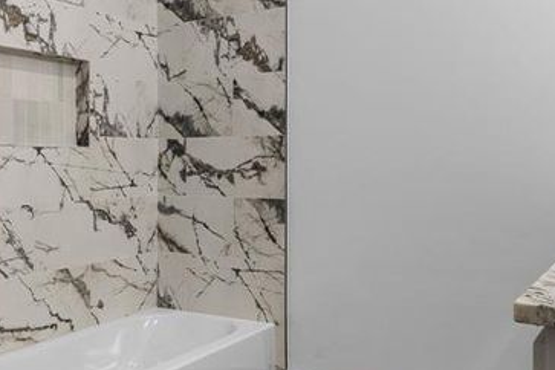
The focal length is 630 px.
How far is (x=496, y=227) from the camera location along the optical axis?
2.20 m

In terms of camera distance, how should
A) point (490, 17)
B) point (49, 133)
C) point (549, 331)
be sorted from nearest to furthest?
point (549, 331) → point (490, 17) → point (49, 133)

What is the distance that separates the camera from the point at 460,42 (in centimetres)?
224

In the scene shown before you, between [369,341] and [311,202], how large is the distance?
1.97 ft

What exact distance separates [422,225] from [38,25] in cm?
167

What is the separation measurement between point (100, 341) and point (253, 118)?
1139 millimetres

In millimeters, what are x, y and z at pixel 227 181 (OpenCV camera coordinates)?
(-218, -21, 2823)

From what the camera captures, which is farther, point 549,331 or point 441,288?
point 441,288

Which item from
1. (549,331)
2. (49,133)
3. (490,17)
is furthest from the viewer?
(49,133)

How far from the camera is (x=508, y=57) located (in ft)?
7.08

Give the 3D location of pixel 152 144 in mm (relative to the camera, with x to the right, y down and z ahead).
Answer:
(-588, -197, 3009)

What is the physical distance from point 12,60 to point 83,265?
874 millimetres

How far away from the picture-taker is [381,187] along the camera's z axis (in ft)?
7.95

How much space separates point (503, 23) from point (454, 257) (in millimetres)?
855

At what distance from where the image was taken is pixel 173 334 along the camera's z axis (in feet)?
9.44

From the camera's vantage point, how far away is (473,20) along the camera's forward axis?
7.26 ft

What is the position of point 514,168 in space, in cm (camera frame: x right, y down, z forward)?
(83, -6, 216)

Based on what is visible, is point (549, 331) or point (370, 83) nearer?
point (549, 331)

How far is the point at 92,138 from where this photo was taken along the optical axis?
270cm

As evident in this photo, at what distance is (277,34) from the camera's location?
2645 millimetres

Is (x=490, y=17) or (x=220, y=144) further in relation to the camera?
(x=220, y=144)

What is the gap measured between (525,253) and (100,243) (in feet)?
5.69

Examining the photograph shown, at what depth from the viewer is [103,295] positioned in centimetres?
278
